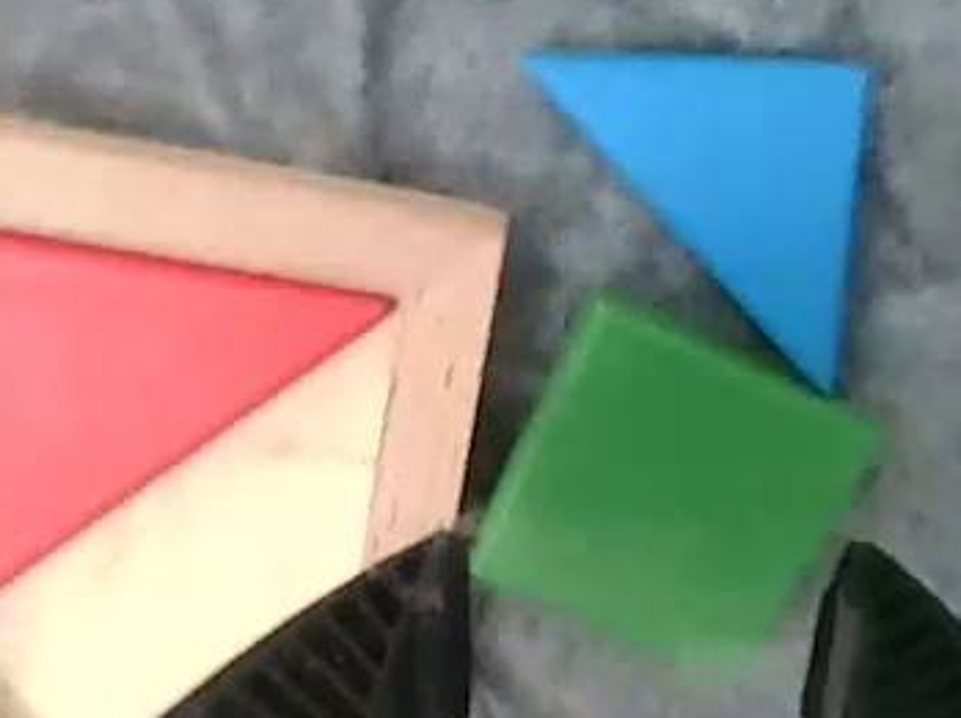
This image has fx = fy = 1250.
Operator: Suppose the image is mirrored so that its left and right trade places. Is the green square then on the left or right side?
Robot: left
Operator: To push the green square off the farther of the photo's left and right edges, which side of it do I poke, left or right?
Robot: right
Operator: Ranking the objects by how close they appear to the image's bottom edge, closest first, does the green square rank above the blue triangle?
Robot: yes
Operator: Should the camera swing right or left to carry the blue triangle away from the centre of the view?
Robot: left
